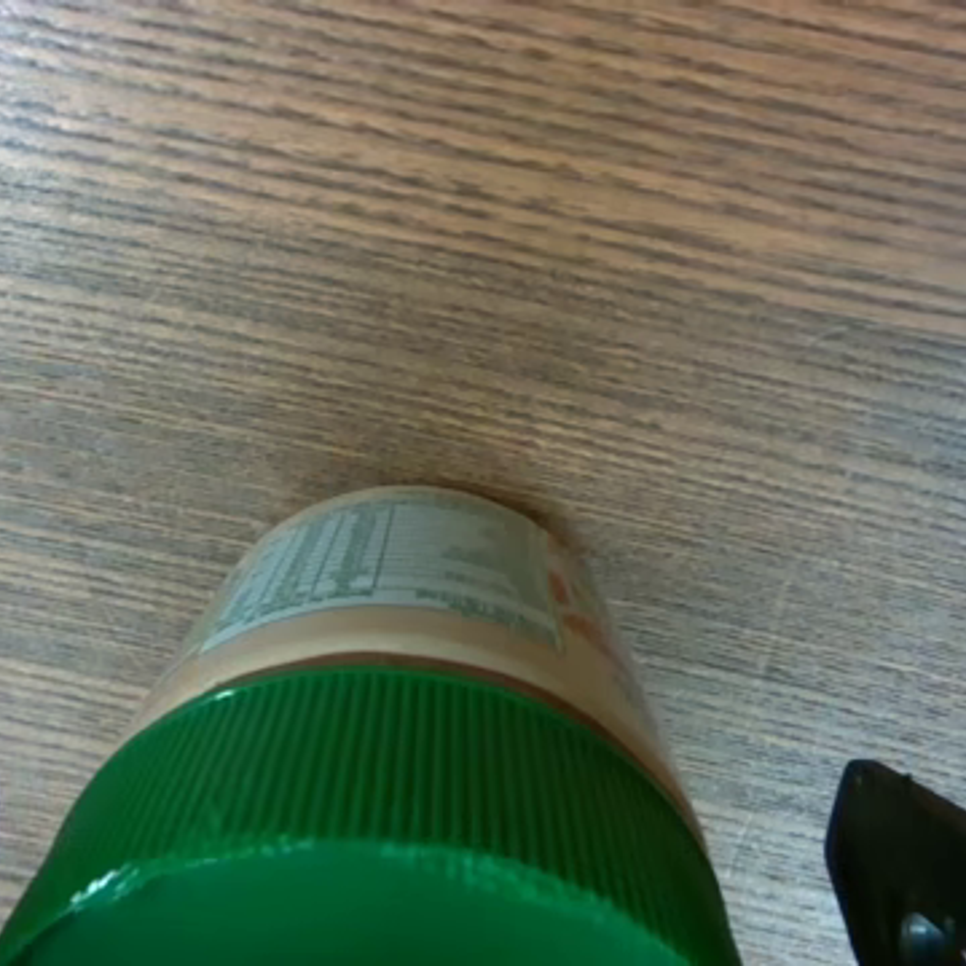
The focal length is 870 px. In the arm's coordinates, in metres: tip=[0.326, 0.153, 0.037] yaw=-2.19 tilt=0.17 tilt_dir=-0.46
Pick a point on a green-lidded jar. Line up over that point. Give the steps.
Green-lidded jar: pixel (398, 766)
Spot straight below the gripper: (418, 614)
Offset right in the picture ≈ 0.001 m
Offset up in the picture ≈ 0.021 m (as if seen from straight overhead; perspective puts the point's pixel below the landing spot)
Picture right, in the arm's axes = (cos(yaw), sin(yaw)) = (cos(-2.19), sin(-2.19)) = (-0.580, -0.814)
Picture up, in the arm's axes = (-sin(yaw), cos(yaw)) = (0.814, -0.580)
Move = offset right × picture right + offset up × picture up = 0.001 × (-0.580, -0.814) + 0.021 × (0.814, -0.580) = (0.017, -0.013) m
Target = tip + move = (0.326, 0.153) + (0.017, -0.013) = (0.343, 0.140) m
Length of the move = √(0.017² + (-0.013)²) = 0.021 m
Lined up to begin with (within 0.02 m)? 0.021 ≥ 0.02, so no
